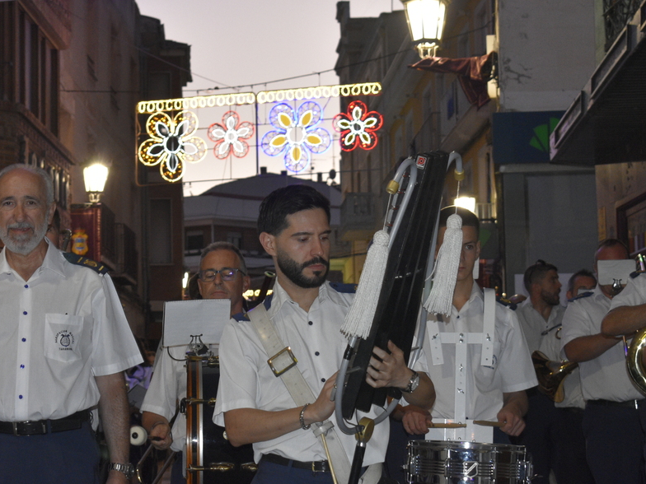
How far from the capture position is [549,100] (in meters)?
20.1

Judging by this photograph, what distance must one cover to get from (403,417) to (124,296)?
89.5 feet

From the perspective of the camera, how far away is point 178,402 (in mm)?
6898

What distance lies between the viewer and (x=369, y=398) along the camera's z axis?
4278mm

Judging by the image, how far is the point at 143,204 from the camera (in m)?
40.2

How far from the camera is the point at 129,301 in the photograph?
34756 mm

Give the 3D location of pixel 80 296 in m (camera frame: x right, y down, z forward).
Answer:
(-1.12, 0.25, 5.40)

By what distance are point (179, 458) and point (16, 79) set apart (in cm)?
1530

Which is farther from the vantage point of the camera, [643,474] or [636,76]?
[636,76]

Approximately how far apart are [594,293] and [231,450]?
151 inches

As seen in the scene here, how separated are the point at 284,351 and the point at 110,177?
2918 cm

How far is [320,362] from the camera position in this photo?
4729mm

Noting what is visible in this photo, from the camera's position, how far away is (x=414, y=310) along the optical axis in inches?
174

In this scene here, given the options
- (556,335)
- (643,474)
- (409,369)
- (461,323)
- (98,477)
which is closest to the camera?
(409,369)

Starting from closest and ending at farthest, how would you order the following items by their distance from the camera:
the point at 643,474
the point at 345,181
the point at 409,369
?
the point at 409,369
the point at 643,474
the point at 345,181

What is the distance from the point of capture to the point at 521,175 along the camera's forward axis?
20.1m

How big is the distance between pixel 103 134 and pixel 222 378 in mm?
28359

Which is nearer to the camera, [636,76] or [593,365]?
[593,365]

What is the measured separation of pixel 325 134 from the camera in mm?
19084

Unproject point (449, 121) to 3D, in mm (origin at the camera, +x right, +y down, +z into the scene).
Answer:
(3072, -2938, 29044)

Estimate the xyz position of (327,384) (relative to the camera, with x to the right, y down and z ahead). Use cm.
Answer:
(2, 52, 431)

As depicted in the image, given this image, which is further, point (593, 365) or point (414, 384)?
point (593, 365)

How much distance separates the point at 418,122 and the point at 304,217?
31934mm
